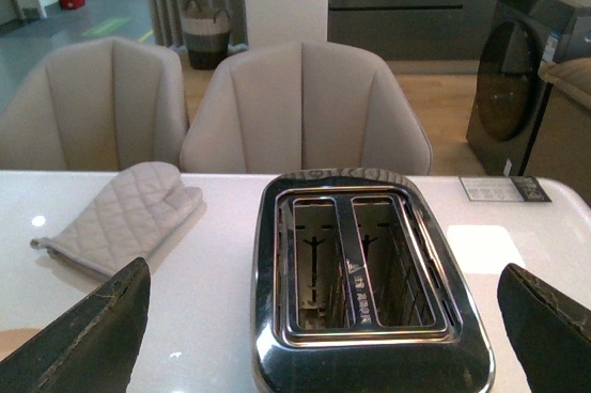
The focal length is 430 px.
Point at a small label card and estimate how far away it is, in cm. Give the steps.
Pixel: (517, 189)
Edges: (465, 188), (542, 189)
Size in the image = sqrt((542 - 465)^2 + (189 - 188)^2) = 77 px
Physical size: about 13.2 cm
Distance from the camera = focal length * physical size / size in the image = 430 * 13.2 / 77 = 73.7 cm
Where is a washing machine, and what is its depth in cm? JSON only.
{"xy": [581, 31], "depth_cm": 151.7}
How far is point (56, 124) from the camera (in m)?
1.007
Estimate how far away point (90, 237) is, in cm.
59.6
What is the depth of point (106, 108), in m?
0.999
